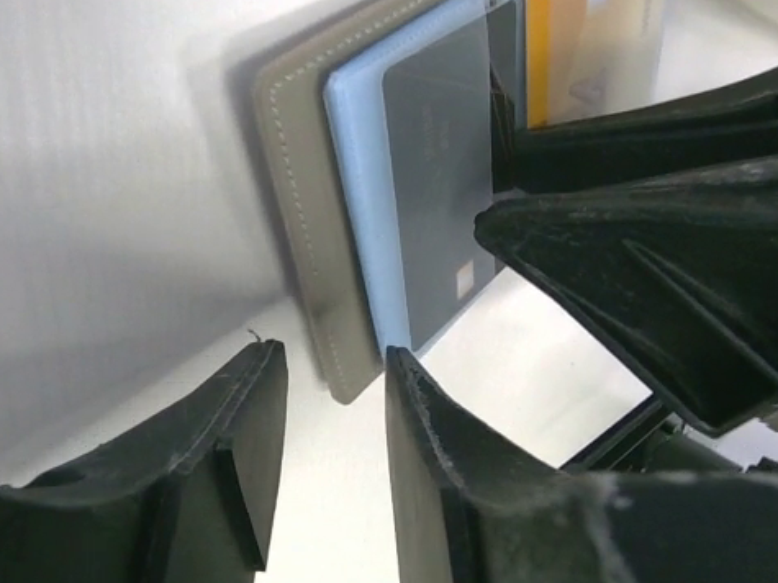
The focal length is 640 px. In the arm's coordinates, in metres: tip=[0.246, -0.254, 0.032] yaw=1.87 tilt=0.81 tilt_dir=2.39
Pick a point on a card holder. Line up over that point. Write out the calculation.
Card holder: at (290, 112)
Spot straight below the gripper: (273, 312)
Offset right in the picture ≈ 0.000 m
Offset up in the picture ≈ 0.054 m
Picture right, in the arm's axes = (cos(yaw), sin(yaw)) = (cos(1.87), sin(1.87)) = (-0.295, 0.956)
Picture up, in the arm's axes = (-sin(yaw), cos(yaw)) = (-0.956, -0.295)
Move = offset right × picture right + offset up × picture up = 0.000 × (-0.295, 0.956) + 0.054 × (-0.956, -0.295) = (-0.052, -0.016) m
New position = tip + move = (0.246, -0.254) + (-0.052, -0.016) = (0.194, -0.270) m
Length of the move = √((-0.052)² + (-0.016)²) = 0.054 m
Lined up to begin with (within 0.02 m)? 0.054 ≥ 0.02, so no
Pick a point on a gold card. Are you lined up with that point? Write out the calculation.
Gold card: at (593, 13)
Spot straight below the gripper: (273, 312)
Offset right in the picture ≈ 0.106 m
Offset up in the picture ≈ 0.065 m
Picture right, in the arm's axes = (cos(yaw), sin(yaw)) = (cos(1.87), sin(1.87)) = (-0.295, 0.956)
Picture up, in the arm's axes = (-sin(yaw), cos(yaw)) = (-0.956, -0.295)
Move = offset right × picture right + offset up × picture up = 0.106 × (-0.295, 0.956) + 0.065 × (-0.956, -0.295) = (-0.093, 0.082) m
New position = tip + move = (0.246, -0.254) + (-0.093, 0.082) = (0.153, -0.172) m
Length of the move = √((-0.093)² + 0.082²) = 0.124 m
Lined up (within 0.02 m)? 0.124 ≥ 0.02, so no
